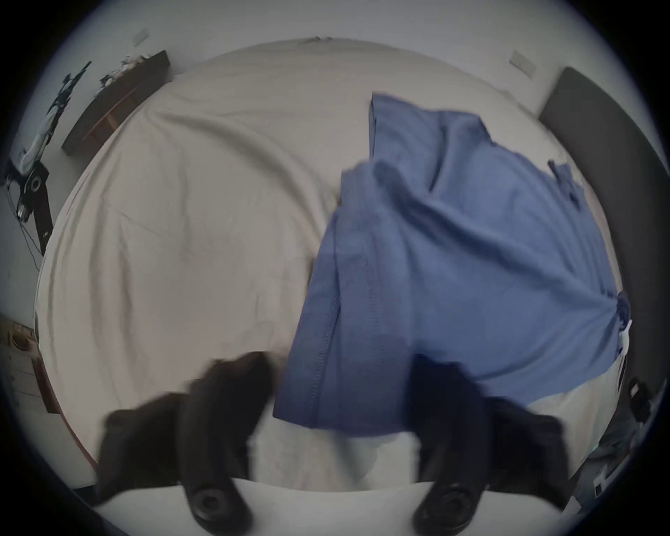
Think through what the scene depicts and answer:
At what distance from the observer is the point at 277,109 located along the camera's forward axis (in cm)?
19.2

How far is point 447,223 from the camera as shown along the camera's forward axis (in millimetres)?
157

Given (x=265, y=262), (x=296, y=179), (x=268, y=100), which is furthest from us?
(x=268, y=100)

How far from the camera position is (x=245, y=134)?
169 mm

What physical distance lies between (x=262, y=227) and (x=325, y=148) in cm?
9.7

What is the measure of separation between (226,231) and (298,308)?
77 mm

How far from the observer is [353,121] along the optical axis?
0.596ft

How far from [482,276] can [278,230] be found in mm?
191

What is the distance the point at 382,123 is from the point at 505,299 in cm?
23.4

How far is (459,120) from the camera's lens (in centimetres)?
18.8

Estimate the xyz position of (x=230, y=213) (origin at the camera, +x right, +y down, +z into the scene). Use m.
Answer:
(-0.080, -0.043, 0.135)

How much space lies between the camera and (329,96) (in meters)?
0.207

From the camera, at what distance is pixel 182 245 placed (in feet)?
0.410

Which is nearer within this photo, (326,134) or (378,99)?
(326,134)

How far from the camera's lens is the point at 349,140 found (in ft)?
0.547

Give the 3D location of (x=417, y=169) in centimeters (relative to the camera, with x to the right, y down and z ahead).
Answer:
(7.5, -9.1, 15.7)

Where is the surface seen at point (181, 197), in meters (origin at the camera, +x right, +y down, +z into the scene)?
(-0.143, -0.067, 0.142)

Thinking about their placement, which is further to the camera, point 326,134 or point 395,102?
point 395,102

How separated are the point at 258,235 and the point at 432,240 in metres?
0.148

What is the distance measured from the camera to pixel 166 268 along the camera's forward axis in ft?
0.389

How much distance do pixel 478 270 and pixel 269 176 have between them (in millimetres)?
211

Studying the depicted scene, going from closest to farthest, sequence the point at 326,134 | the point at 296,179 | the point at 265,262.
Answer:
the point at 265,262, the point at 296,179, the point at 326,134

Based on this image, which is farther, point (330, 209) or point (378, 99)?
point (378, 99)
